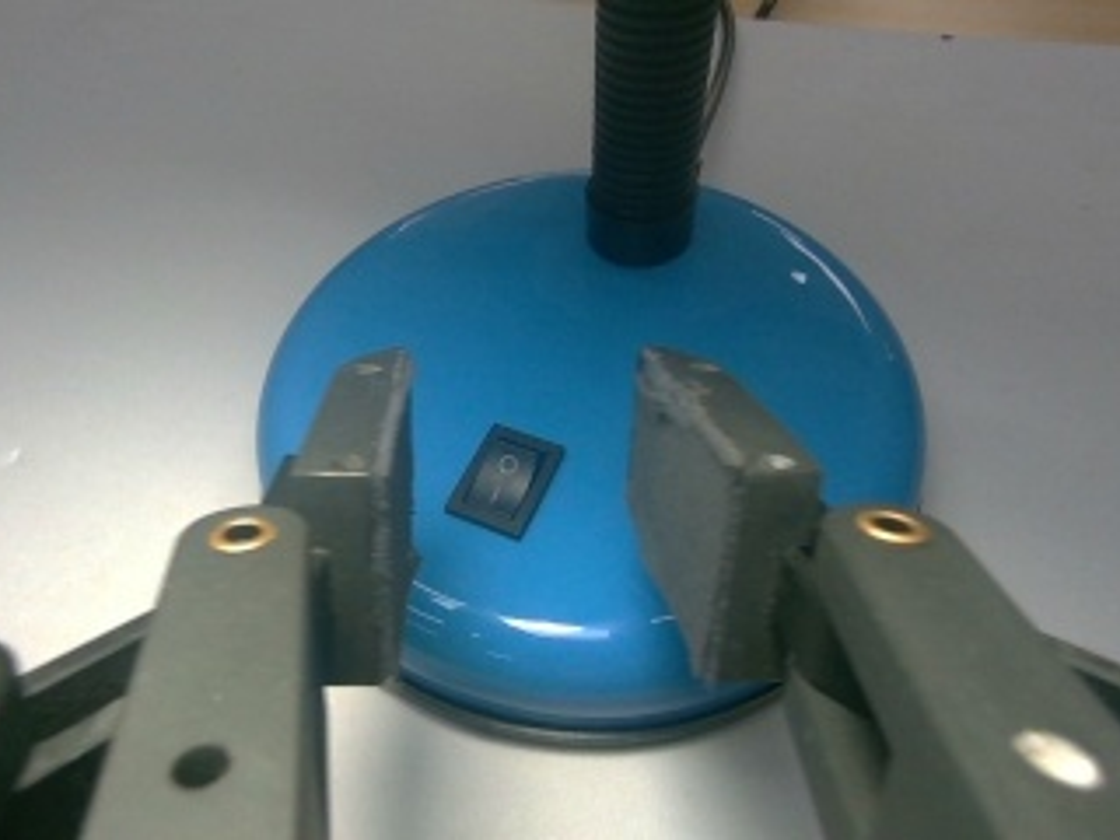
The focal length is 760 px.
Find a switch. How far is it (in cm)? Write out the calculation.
Location: (498, 498)
Edge pixels: (469, 462), (541, 498)
Apparent size = sqrt((541 - 469)^2 + (498 - 462)^2) = 80 px
True size ≈ 1.5 cm
Depth = focal length * true size / apparent size = 760 * 1.5 / 80 = 14.2 cm
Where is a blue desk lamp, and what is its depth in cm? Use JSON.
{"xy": [554, 271], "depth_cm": 17.3}
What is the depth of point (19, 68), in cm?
31.5
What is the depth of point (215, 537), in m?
0.07
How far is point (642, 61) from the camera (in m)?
0.14
